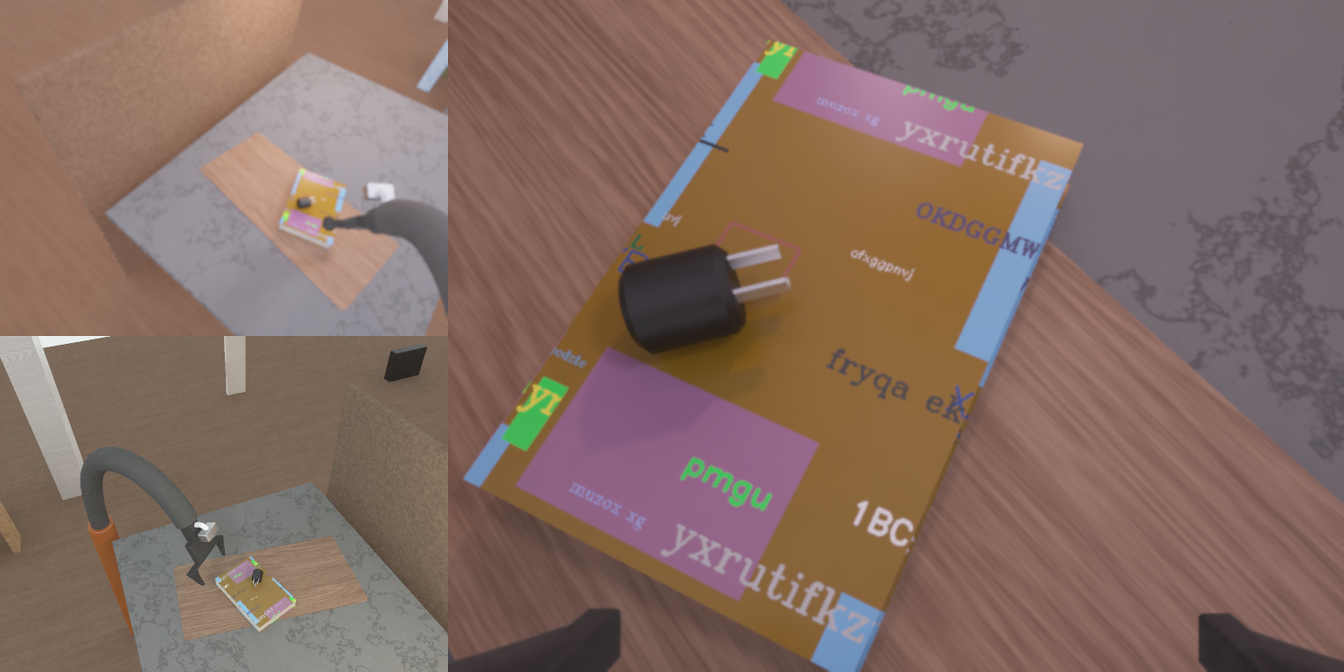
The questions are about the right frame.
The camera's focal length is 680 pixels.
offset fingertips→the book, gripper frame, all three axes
Left: 30mm, then up: 44mm, then forward: 98mm.
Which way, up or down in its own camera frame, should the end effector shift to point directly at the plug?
Up.
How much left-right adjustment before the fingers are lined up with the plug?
Left: 67mm.
